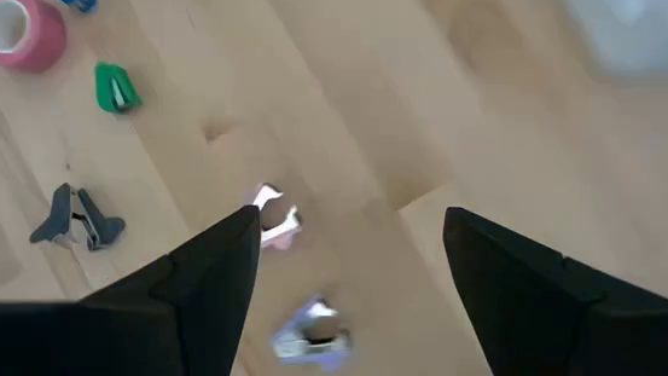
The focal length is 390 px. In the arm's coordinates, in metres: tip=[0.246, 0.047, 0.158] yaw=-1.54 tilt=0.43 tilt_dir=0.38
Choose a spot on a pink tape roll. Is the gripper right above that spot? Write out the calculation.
Pink tape roll: pixel (19, 30)
Spot straight below the gripper: (372, 193)
Gap right in the picture ~ -0.281 m
Gap up in the picture ~ 0.129 m
Picture right, in the arm's axes = (cos(yaw), sin(yaw)) = (cos(-1.54), sin(-1.54)) = (0.031, -1.000)
Picture up, in the arm's axes = (-sin(yaw), cos(yaw)) = (1.000, 0.031)
Move = gap right * picture right + gap up * picture up = -0.281 * (0.031, -1.000) + 0.129 * (1.000, 0.031) = (0.120, 0.285) m
Target = tip + move = (0.246, 0.047) + (0.120, 0.285) = (0.366, 0.332) m
Distance to move = sqrt(0.120**2 + 0.285**2) = 0.309 m
Lined up (within 0.02 m)? 0.309 >= 0.02, so no
